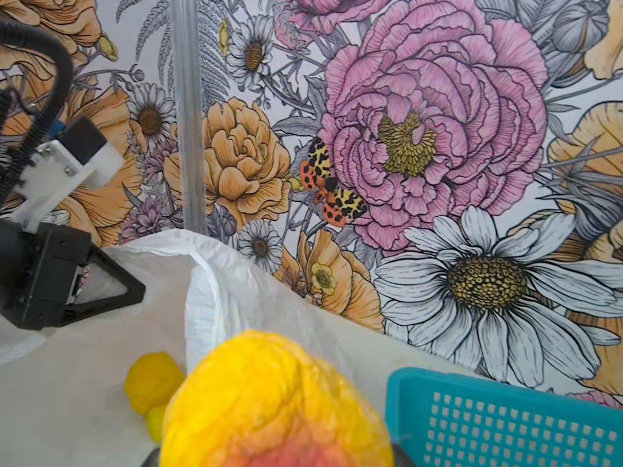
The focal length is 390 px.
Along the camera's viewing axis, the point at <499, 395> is 40 centimeters out.
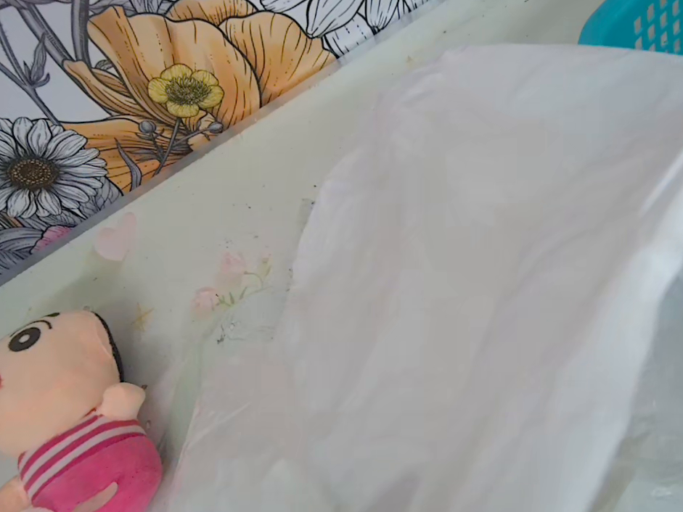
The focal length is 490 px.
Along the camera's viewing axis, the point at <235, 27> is 46 centimeters out.
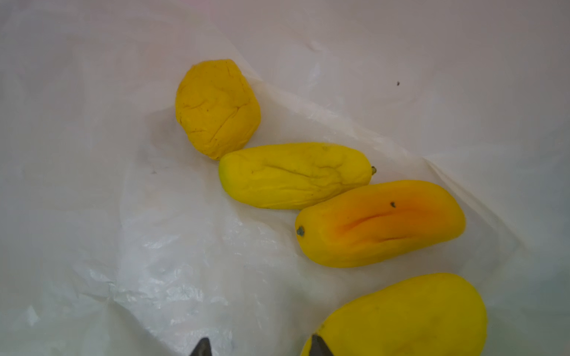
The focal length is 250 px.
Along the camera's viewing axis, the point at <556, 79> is 36 centimeters out.
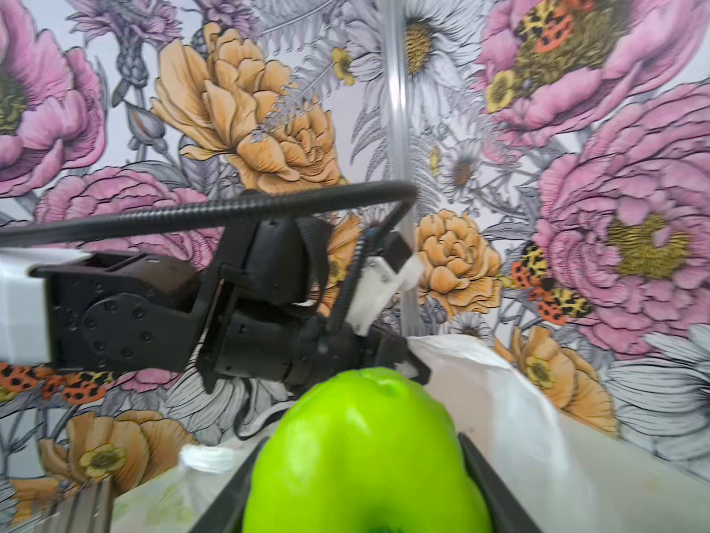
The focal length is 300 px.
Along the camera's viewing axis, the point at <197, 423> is 58 centimeters out.
